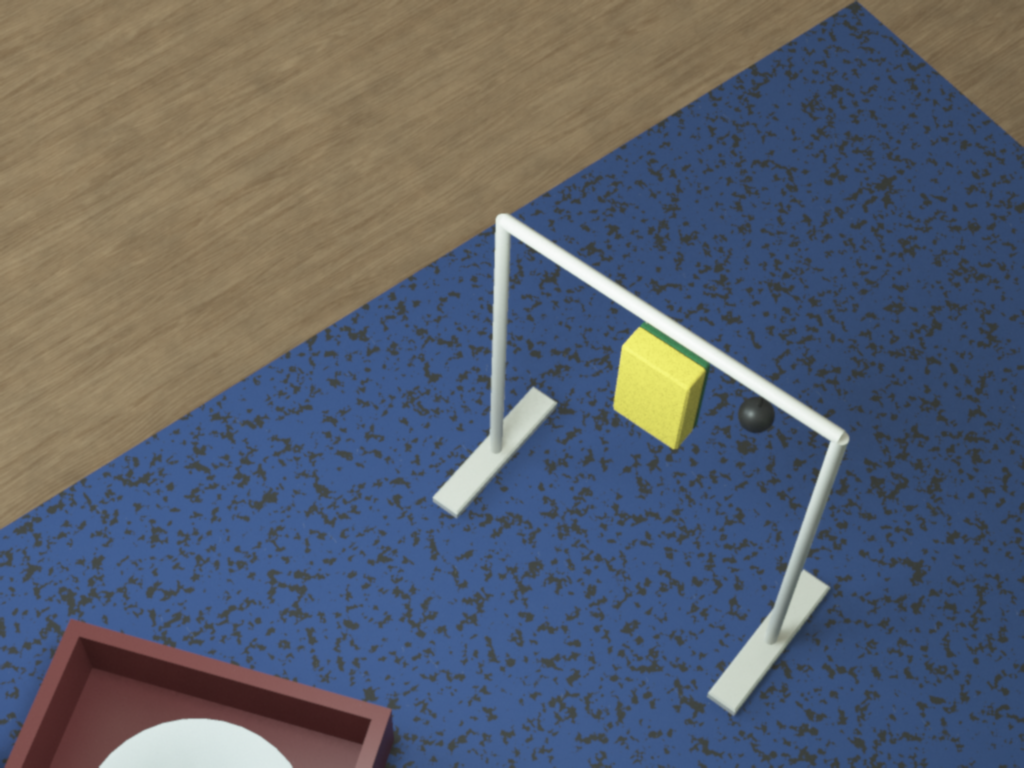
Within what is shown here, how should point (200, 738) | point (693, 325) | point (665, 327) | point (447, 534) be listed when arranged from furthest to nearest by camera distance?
point (693, 325) → point (447, 534) → point (200, 738) → point (665, 327)

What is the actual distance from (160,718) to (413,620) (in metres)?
0.248

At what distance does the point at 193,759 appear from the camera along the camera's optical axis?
1625 millimetres

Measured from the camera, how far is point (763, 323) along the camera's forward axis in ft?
6.421

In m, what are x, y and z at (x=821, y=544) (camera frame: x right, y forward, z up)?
(0.299, 1.827, -0.155)

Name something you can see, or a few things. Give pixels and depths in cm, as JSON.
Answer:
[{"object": "sponge", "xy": [660, 385], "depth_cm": 149.5}]

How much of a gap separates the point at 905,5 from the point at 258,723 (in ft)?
6.076

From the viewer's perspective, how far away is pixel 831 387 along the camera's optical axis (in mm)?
1919

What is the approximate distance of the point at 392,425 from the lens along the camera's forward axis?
74.17 inches

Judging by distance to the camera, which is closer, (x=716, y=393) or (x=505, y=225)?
(x=505, y=225)

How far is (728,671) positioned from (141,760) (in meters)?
0.534

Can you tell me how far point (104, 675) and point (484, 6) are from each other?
1.609 metres

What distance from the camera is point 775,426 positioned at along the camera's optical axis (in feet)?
6.214

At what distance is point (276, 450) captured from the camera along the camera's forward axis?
6.123 feet

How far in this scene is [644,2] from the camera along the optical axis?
305.9cm

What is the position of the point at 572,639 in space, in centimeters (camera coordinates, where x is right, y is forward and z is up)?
(5.7, 177.0, -23.9)

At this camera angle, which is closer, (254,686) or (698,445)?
(254,686)

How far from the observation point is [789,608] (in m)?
1.778
